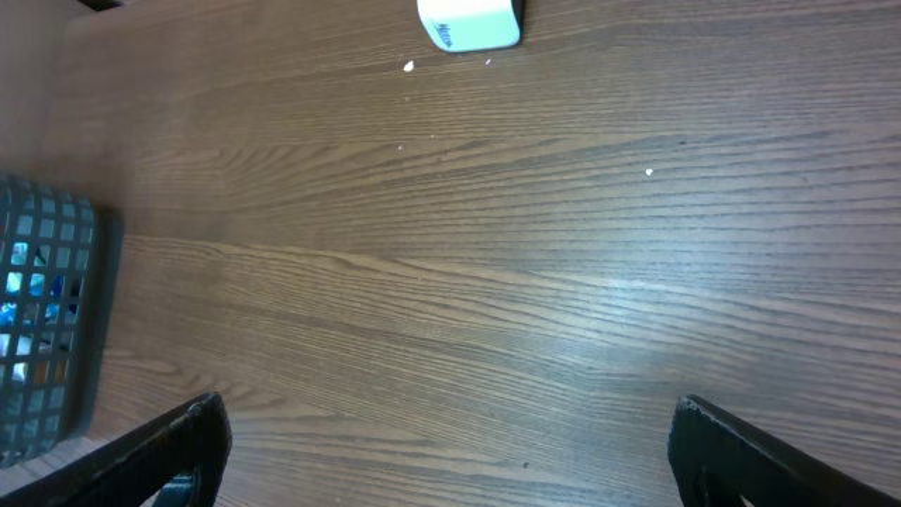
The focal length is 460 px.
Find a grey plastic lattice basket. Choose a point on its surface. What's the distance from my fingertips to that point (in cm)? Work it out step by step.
Where the fingertips would meet: at (445, 419), depth ≈ 9.5 cm
Grey plastic lattice basket: at (61, 244), depth ≈ 58.6 cm
Ahead = object depth - fingertip depth = 58.6 - 9.5 = 49.1 cm
Right of the fingertips ≈ -49.9 cm
Down from the fingertips ≈ -4.4 cm
Distance = √(ahead² + right² + down²) = √(49.1² + (-49.9)² + (-4.4)²) = 70.1 cm
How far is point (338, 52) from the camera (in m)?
0.533
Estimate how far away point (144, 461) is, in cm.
7.0
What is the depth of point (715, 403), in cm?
32.9
